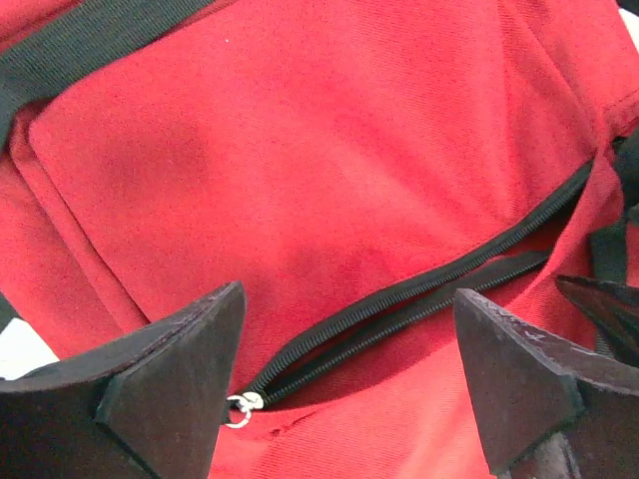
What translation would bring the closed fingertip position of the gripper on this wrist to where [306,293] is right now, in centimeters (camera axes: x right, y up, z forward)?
(-1.5, -0.4, 4.5)

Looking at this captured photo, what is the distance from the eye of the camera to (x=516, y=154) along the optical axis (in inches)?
8.09

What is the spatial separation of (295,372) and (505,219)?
0.409 feet

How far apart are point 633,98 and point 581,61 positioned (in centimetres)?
4.6

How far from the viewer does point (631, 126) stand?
0.780ft

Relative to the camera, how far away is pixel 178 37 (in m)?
0.190

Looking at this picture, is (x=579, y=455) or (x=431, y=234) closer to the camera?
(x=579, y=455)

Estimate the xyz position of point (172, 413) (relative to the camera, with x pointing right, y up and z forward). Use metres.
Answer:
(-0.032, -0.038, 0.095)

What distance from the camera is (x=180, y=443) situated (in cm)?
9.9

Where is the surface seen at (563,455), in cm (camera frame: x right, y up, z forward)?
(4.1, -3.7, 6.9)

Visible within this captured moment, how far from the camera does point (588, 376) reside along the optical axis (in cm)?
6.8

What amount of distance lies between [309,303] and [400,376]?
5.6cm

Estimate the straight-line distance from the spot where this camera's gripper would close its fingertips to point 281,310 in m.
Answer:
0.052

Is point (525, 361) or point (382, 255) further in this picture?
point (382, 255)

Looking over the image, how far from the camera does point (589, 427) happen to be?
0.200ft

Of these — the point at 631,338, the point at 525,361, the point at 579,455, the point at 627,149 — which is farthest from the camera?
the point at 627,149

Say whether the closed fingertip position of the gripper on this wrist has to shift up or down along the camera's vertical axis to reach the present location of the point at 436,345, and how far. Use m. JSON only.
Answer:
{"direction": "down", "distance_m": 0.030}

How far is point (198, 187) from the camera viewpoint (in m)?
0.191

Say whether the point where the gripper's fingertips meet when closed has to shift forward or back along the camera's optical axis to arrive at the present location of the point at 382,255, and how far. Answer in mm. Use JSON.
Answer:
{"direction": "forward", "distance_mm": 50}

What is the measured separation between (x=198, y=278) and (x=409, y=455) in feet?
0.434

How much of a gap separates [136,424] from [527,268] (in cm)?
18.6

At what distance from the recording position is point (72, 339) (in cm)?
21.9

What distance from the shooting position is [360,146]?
19.7 centimetres

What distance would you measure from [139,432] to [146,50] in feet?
0.531

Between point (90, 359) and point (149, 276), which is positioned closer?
point (90, 359)

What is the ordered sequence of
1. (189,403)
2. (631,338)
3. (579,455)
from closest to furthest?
(579,455)
(189,403)
(631,338)

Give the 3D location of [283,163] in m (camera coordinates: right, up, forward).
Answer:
(-0.016, 0.034, 0.194)
